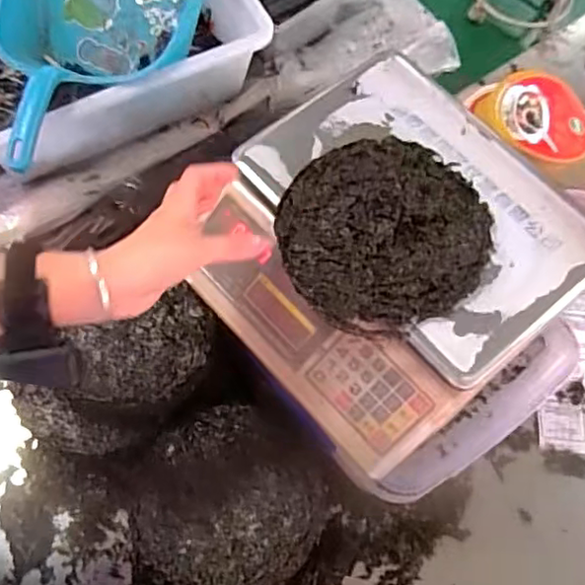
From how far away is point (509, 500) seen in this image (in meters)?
0.768

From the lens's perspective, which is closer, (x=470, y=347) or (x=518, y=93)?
(x=470, y=347)

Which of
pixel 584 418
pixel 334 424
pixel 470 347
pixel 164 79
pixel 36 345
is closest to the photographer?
pixel 36 345

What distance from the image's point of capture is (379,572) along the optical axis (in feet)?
2.354

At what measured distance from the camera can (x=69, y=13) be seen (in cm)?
73.8

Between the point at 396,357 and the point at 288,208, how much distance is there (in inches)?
6.51

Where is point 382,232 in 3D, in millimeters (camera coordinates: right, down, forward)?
(78, -51, 562)

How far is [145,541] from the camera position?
59.3 cm

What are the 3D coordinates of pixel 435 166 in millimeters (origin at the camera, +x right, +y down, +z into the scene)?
(130, -114, 598)

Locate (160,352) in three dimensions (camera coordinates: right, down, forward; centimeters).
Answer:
(-13.9, 6.4, 64.3)

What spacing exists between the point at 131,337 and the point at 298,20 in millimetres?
433

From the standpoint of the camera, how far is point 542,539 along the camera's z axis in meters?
0.756

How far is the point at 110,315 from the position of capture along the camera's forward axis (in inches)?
17.35

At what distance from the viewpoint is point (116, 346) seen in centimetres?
64.4

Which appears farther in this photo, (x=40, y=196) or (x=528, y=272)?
(x=40, y=196)

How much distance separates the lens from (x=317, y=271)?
0.542 meters

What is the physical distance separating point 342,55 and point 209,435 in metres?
0.492

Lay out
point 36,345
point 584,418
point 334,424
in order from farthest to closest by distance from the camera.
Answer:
point 584,418 > point 334,424 > point 36,345

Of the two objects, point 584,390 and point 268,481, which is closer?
point 268,481

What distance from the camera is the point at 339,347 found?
0.589 metres

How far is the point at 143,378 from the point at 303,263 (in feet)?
0.708

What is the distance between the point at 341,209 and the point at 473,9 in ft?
5.107

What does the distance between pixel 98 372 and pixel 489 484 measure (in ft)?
1.615
